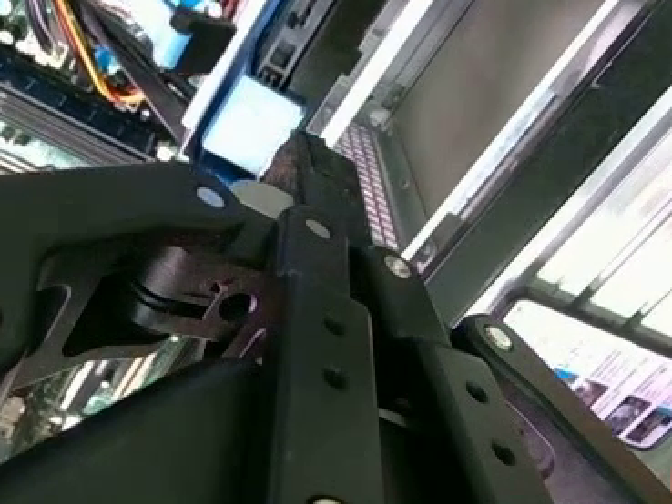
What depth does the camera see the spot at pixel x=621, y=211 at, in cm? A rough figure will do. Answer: Approx. 42 centimeters.
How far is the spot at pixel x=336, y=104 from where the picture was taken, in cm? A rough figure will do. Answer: Approx. 21 centimeters.
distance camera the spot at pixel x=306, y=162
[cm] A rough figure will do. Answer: Approx. 15 centimeters.
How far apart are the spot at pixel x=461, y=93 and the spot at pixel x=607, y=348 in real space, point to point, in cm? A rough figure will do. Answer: Approx. 23 centimeters.
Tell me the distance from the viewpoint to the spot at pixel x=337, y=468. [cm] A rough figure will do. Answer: Approx. 7 centimeters.
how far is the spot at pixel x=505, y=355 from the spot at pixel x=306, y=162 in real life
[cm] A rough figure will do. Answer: Approx. 6 centimeters.
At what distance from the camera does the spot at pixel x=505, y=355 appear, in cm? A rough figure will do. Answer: Approx. 13 centimeters.
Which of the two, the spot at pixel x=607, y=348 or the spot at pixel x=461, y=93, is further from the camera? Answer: The spot at pixel x=607, y=348.
